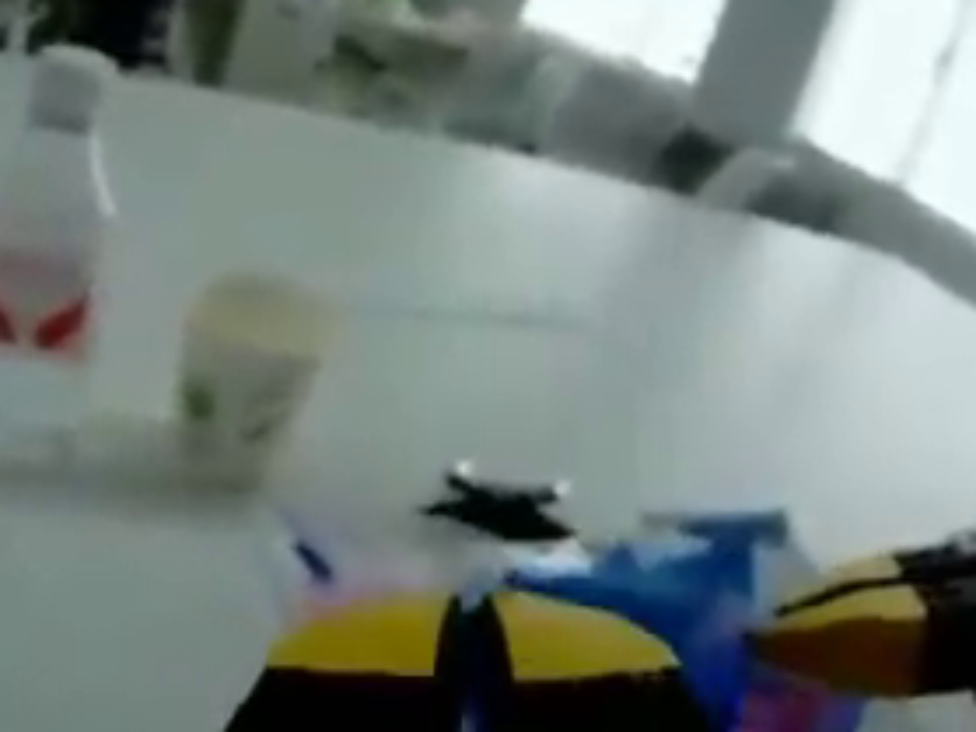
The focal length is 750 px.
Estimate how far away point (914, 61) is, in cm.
234.9
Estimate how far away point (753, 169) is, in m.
1.535
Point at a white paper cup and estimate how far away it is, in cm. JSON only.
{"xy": [236, 376], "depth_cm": 29.3}
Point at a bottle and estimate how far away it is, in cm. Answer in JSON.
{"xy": [57, 208], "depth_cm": 24.5}
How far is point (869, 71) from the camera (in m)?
2.533
